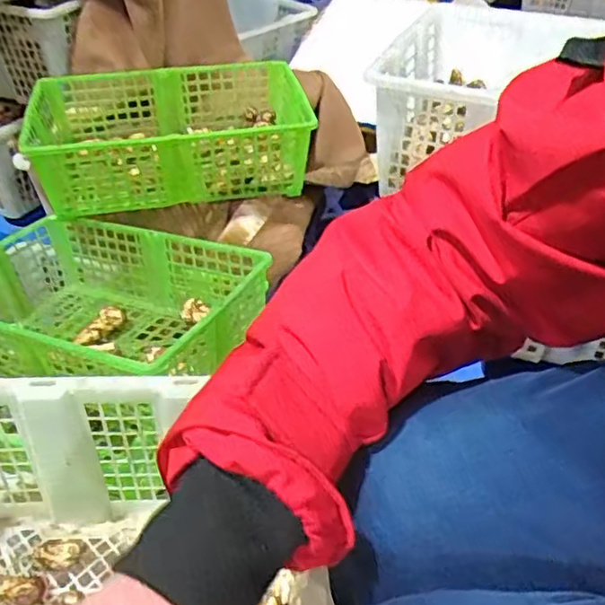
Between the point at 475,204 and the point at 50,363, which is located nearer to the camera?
the point at 475,204

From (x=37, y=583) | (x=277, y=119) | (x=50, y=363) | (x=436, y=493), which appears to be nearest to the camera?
(x=436, y=493)

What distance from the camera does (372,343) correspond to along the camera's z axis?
1.039ft

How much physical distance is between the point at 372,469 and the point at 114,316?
1.546 feet

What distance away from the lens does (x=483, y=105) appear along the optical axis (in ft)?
2.258

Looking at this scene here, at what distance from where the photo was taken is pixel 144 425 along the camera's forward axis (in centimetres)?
53.9

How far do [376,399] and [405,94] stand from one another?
48.7 cm

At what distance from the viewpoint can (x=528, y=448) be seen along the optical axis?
0.311 metres

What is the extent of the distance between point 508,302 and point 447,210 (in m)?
0.059

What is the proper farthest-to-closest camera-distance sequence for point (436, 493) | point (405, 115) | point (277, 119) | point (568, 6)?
point (568, 6) → point (277, 119) → point (405, 115) → point (436, 493)

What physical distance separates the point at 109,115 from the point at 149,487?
53.6 centimetres

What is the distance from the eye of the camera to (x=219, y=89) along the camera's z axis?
888mm

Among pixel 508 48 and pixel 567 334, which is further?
pixel 508 48

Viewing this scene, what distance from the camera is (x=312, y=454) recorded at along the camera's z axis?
291mm

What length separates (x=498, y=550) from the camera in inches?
11.93

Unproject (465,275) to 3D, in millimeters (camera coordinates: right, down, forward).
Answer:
(86, -15, 331)

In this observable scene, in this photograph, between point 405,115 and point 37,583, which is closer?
point 37,583

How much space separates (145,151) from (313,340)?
484 mm

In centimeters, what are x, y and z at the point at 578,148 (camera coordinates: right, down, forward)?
(11.8, -6.6, 26.6)

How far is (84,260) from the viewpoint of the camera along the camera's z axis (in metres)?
0.812

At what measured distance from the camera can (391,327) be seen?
321 millimetres

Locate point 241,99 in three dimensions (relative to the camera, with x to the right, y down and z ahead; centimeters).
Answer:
(-8.6, -28.9, 88.6)

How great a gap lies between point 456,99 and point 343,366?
47.8 centimetres
